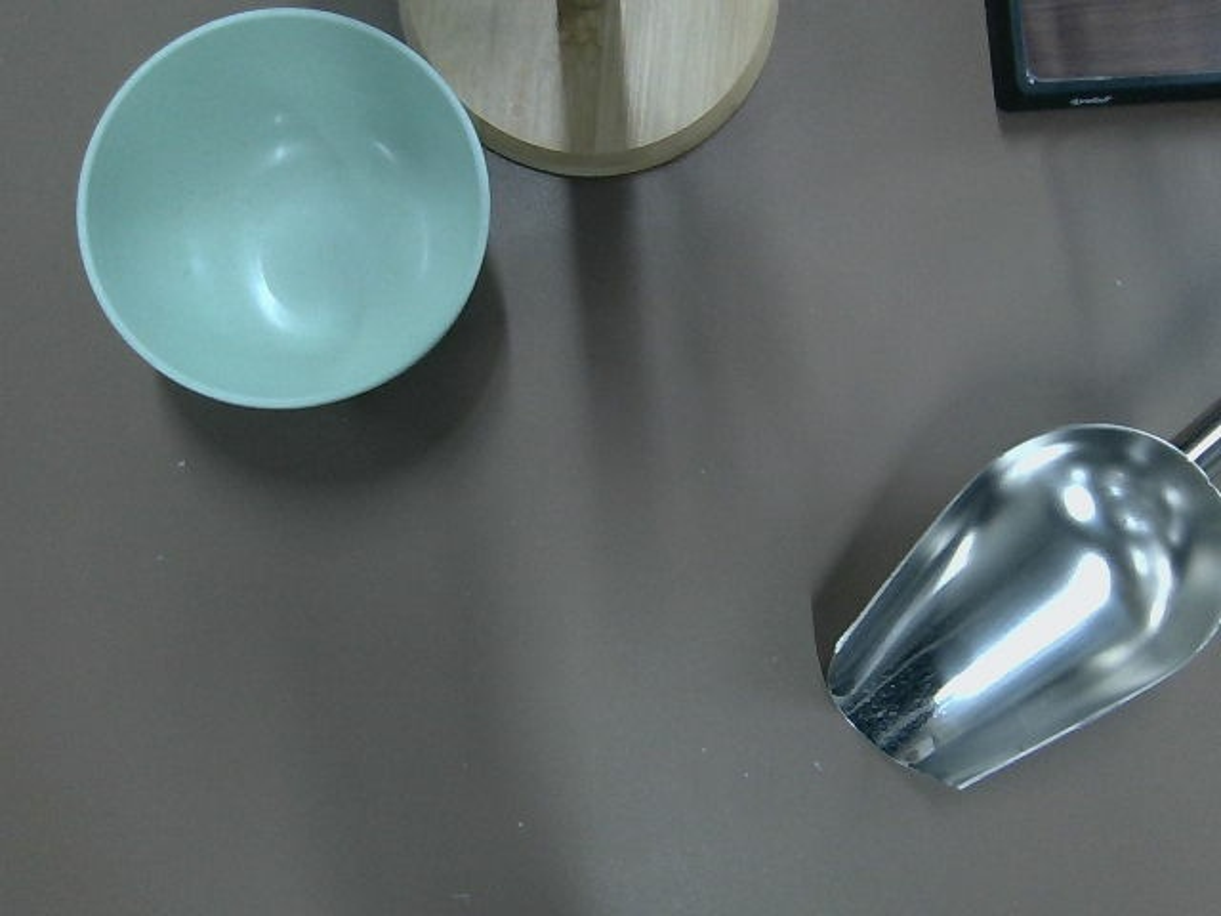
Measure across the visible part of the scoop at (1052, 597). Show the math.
True span ≈ 9.8 cm
Edge pixels: (982, 472), (1114, 706)
Span in pixels = √((1114 - 982)² + (706 - 472)²) = 269 px
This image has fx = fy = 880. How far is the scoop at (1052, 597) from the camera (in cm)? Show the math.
Distance = focal length × true span / span in pixels = 880 × 9.8 / 269 = 32.1 cm
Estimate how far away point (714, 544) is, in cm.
34.2
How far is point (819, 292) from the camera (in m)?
0.349
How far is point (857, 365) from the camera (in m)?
0.348
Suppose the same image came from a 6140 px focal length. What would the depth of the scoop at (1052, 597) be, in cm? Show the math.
Distance = focal length × true span / span in pixels = 6140 × 9.8 / 269 = 223.7 cm
